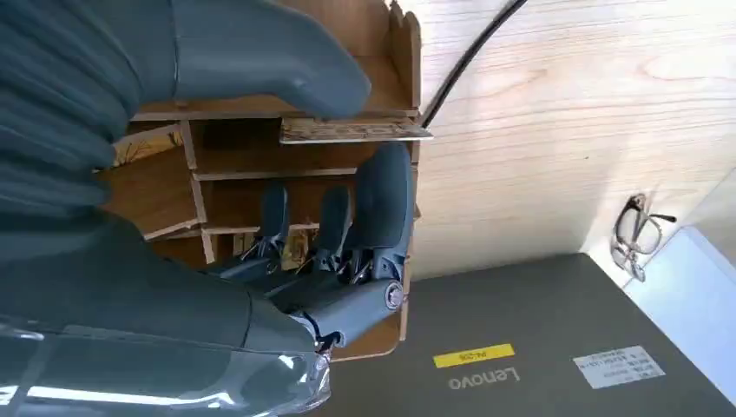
Estimate how far from the lens point (x=454, y=95) is.
(1) 83.7 centimetres
(2) 46.5 centimetres
(3) 25.8 centimetres
(3) 25.8 centimetres
Estimate how far from the lens point (x=450, y=114) is.
(1) 17.4 centimetres
(2) 27.0 centimetres
(2) 27.0 centimetres
Estimate how far from the lens point (x=488, y=274) is.
(1) 27.5 centimetres
(2) 42.3 centimetres
(3) 17.9 centimetres
(2) 42.3 centimetres
Estimate how far from the lens point (x=469, y=356) is.
(1) 33.9 centimetres
(2) 17.1 centimetres
(3) 8.6 centimetres
(1) 33.9 centimetres
Estimate how far from the lens point (x=476, y=71) is.
(1) 7.5 centimetres
(2) 44.2 centimetres
(3) 13.6 centimetres
(4) 24.5 centimetres
(4) 24.5 centimetres
Estimate how far from the lens point (x=476, y=35) is.
(1) 22.4 centimetres
(2) 36.2 centimetres
(3) 8.6 centimetres
(4) 13.8 centimetres
(1) 22.4 centimetres
